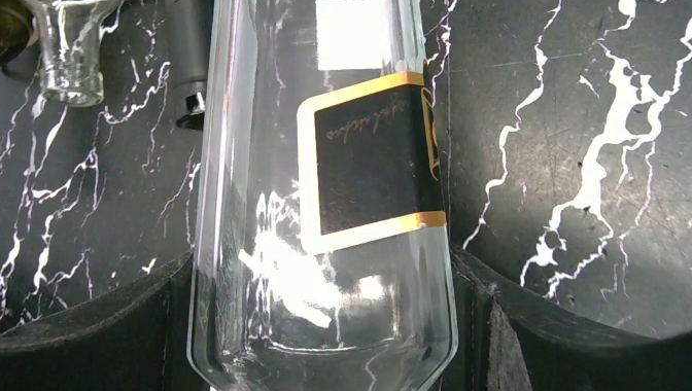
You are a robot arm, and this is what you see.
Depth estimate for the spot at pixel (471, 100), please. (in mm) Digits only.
201
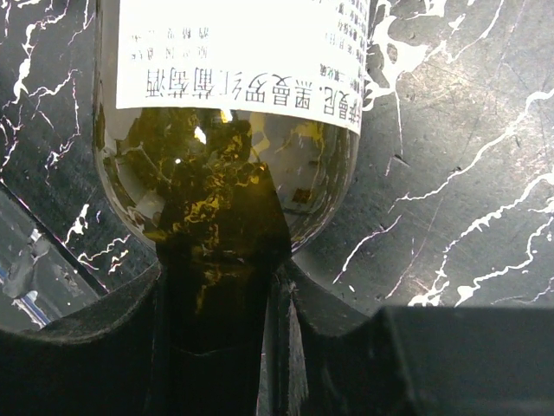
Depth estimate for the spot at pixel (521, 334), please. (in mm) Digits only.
35
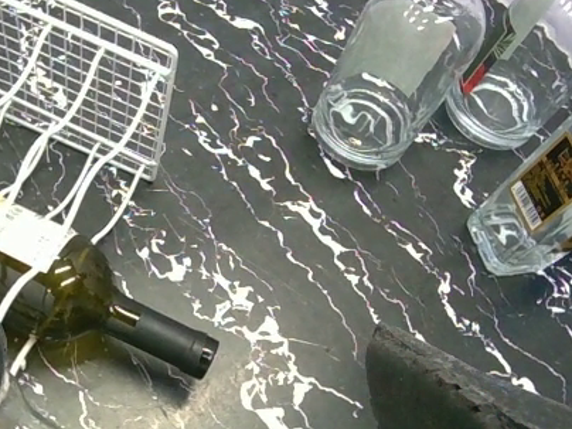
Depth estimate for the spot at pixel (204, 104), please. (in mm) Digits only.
566
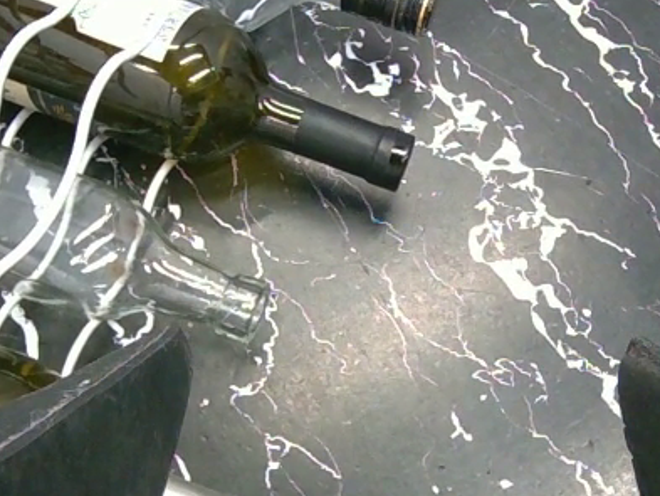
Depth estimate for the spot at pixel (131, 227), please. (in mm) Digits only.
332
